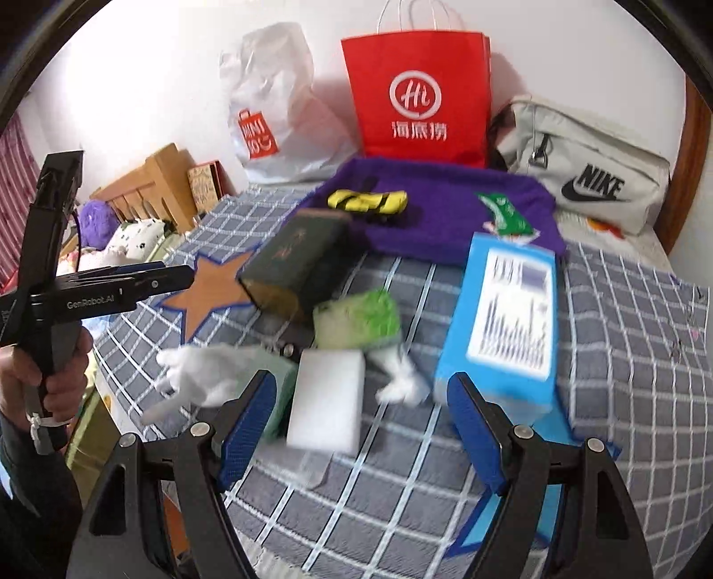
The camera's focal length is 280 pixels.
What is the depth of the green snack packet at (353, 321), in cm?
25.1
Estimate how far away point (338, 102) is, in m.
0.482
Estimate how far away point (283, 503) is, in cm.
17.2
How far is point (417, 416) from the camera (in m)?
0.206
